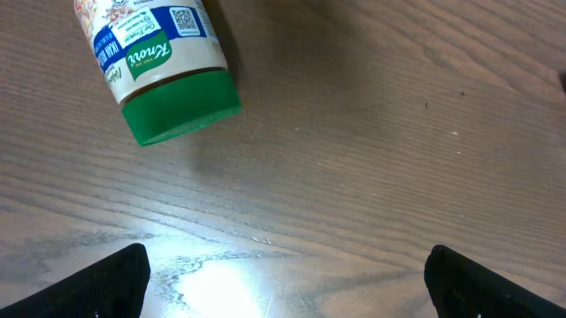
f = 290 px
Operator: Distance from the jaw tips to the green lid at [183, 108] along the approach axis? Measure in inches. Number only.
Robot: 2.9
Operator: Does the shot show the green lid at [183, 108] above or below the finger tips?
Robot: above
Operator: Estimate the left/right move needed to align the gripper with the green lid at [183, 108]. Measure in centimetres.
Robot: 5.2 left
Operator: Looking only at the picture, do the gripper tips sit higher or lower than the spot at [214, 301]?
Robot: higher
